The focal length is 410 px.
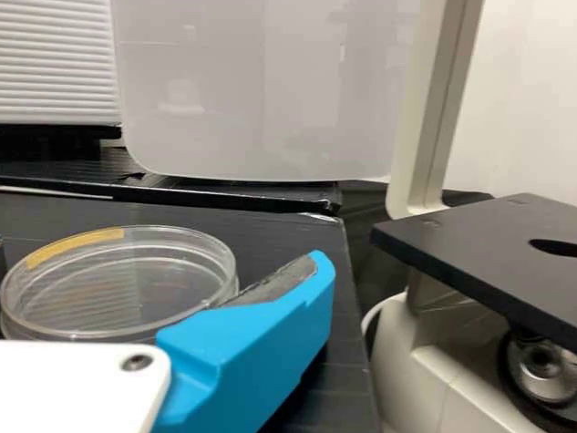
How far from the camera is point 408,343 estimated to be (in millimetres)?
268

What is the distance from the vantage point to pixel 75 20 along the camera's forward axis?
0.42m

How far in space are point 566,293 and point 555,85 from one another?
74.7 centimetres

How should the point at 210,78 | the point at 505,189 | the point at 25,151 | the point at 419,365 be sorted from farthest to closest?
1. the point at 505,189
2. the point at 25,151
3. the point at 210,78
4. the point at 419,365

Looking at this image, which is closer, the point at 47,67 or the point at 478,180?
the point at 47,67

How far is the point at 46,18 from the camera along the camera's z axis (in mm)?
411

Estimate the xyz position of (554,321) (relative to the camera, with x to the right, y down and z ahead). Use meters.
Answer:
(0.102, 0.040, 0.159)

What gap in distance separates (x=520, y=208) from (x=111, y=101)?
0.41m

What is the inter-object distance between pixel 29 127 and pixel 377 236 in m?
0.39

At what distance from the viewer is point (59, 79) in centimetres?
43.0

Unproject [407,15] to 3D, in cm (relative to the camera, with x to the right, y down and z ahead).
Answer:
(10.0, -16.8, 34.6)

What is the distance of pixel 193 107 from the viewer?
1.163 feet

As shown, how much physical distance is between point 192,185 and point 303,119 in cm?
11.8

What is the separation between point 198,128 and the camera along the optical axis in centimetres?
36.2

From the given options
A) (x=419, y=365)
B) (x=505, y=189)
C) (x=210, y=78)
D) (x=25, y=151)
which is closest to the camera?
(x=419, y=365)

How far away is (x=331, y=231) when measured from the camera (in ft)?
0.92

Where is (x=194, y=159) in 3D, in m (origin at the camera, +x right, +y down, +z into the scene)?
(-0.085, -0.051, 0.372)

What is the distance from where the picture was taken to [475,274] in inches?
7.41

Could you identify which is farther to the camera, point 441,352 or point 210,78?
point 210,78

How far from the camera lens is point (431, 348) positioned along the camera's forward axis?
27.1 cm

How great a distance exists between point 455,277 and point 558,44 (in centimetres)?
78.8

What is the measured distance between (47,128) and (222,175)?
21.4 centimetres

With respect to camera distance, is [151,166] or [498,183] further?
[498,183]
